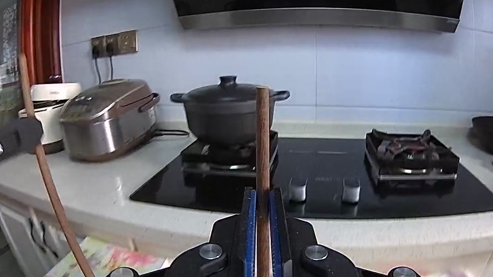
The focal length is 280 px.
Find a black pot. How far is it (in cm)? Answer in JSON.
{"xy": [221, 113], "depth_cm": 60.7}
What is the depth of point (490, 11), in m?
0.722
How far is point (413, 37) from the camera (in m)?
0.821
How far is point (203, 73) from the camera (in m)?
0.989
